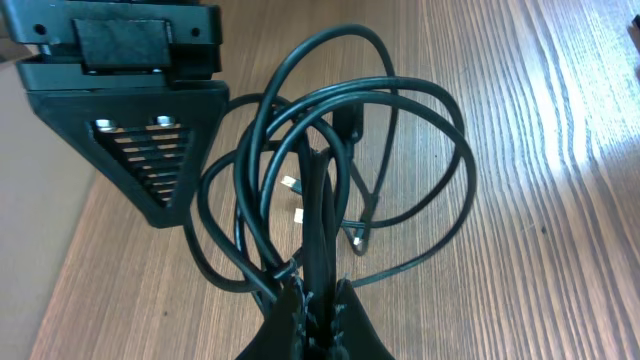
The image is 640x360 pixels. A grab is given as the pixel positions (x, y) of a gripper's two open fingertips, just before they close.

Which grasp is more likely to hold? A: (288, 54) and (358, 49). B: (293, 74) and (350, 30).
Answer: A

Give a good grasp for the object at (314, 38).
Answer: [[283, 66], [361, 39]]

